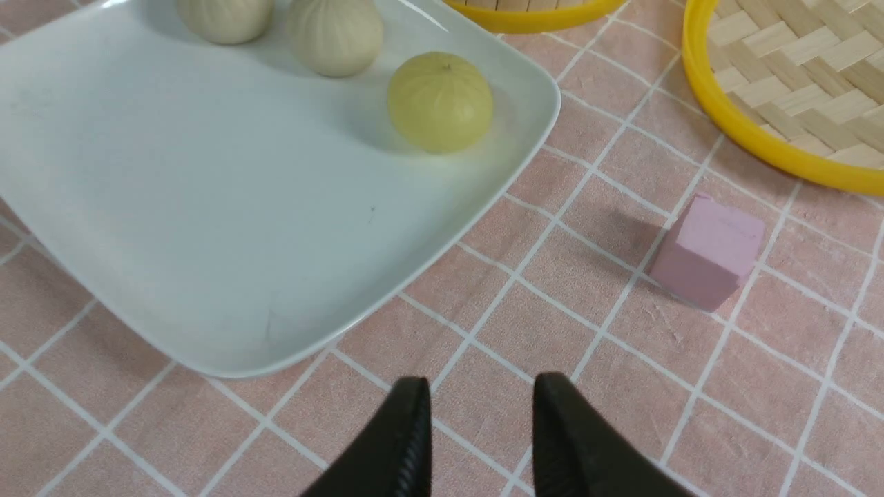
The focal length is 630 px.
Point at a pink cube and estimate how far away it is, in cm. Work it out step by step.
Pixel: (707, 254)
Opposite edges: (686, 299), (730, 207)
Size in the image = √((730 - 686)² + (299 - 207)²) = 102 px
Real size ≈ 4.7 cm
Depth = focal length × real size / size in the image = 630 × 4.7 / 102 = 29.0 cm
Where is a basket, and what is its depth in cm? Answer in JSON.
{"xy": [784, 56], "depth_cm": 37.8}
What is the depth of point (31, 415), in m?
0.251
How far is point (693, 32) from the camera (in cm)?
37.9
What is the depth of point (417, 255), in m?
0.292
